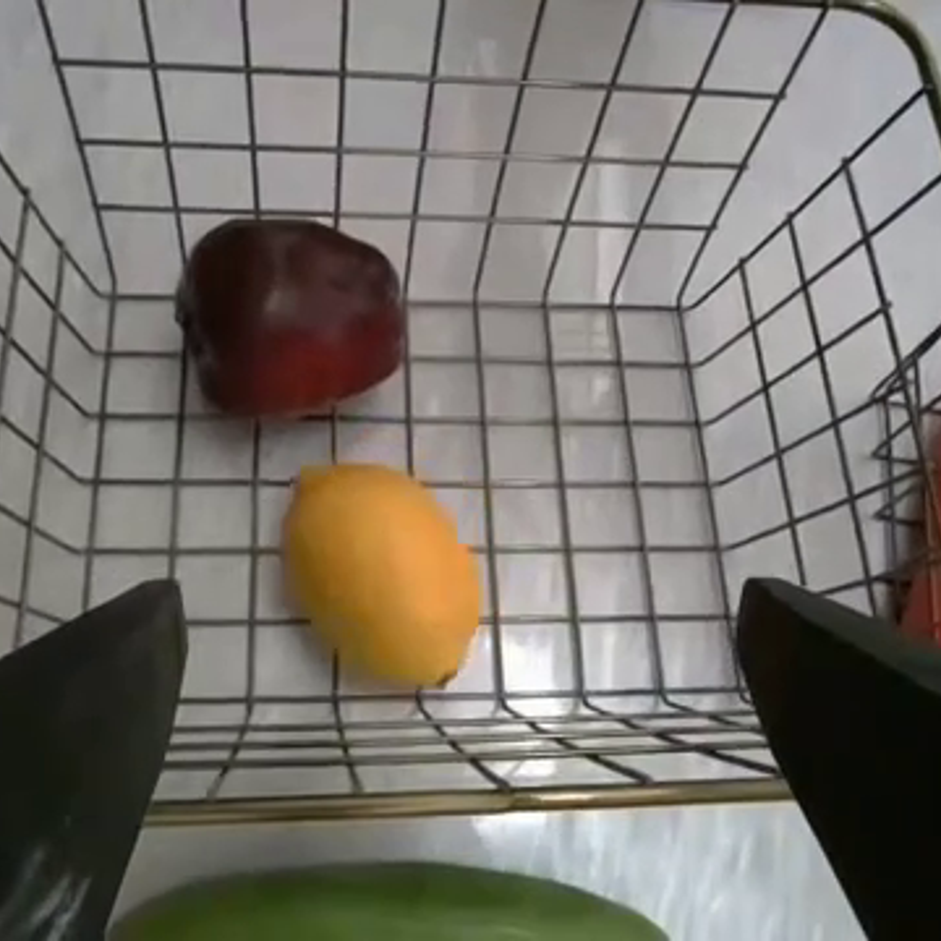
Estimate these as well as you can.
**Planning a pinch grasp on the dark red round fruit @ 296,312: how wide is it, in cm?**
roughly 7.8 centimeters

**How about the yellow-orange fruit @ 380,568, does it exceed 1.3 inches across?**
yes

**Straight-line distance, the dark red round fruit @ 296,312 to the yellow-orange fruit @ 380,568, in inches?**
Roughly 3.4 inches in a straight line.

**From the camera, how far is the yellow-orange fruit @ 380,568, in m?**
That's 0.259 meters.

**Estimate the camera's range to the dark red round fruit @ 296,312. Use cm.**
27.4 centimeters.

